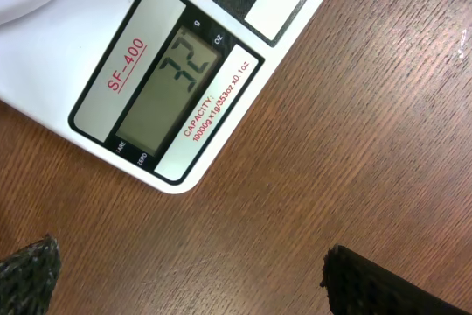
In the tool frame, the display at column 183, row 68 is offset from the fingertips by 0.005 m to the left, 0.054 m up and 0.050 m forward.
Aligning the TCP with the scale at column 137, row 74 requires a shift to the left.
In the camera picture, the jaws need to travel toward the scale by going up.
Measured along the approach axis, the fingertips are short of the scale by 0.047 m.
